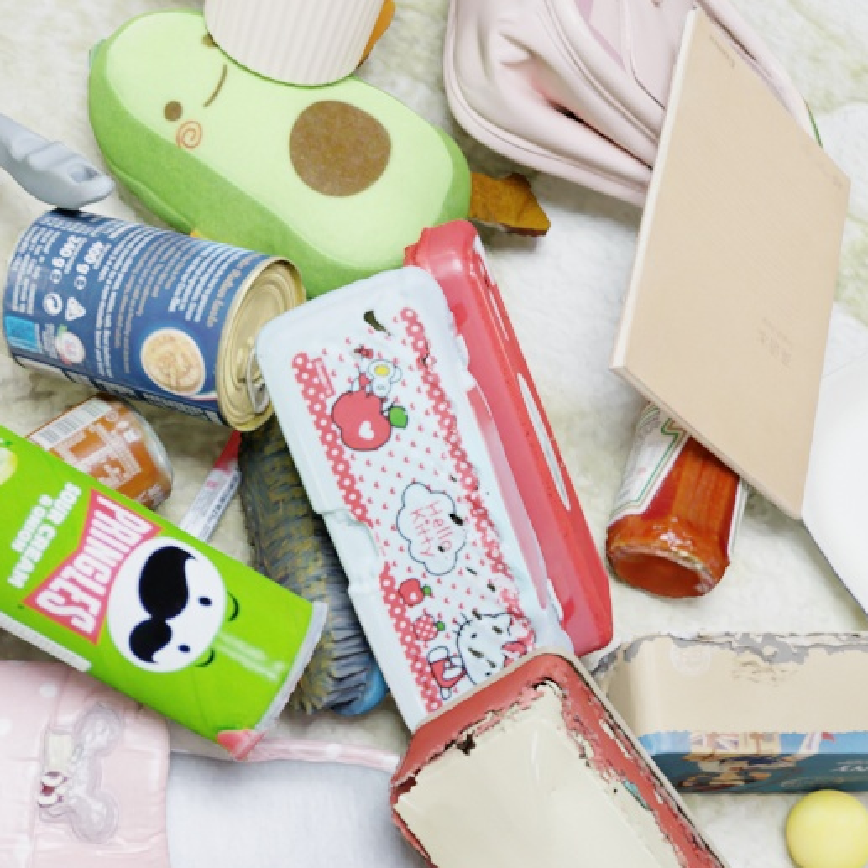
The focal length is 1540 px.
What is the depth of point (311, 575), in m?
0.670
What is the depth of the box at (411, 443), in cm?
67.0
